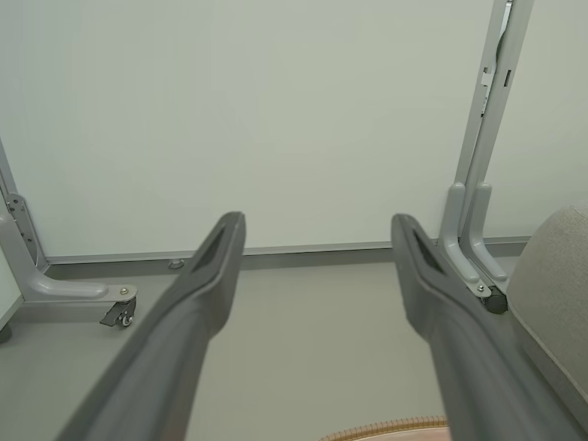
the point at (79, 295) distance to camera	0.720m.
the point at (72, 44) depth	0.622m.
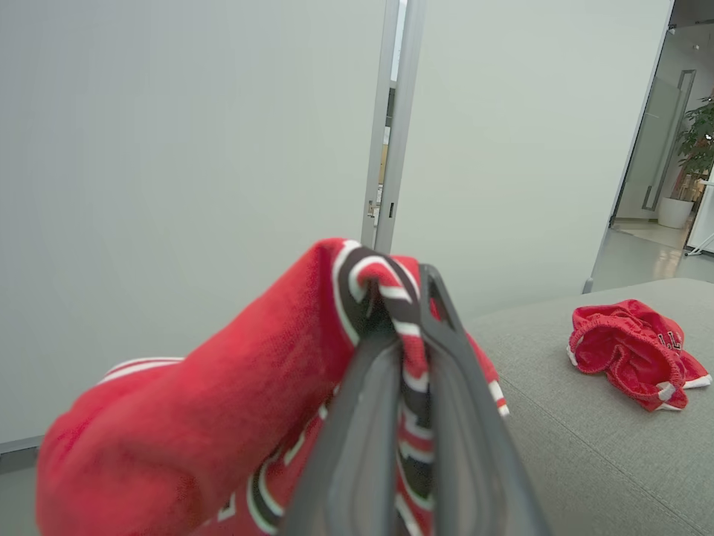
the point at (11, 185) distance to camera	0.531m.
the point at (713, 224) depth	2.996m.
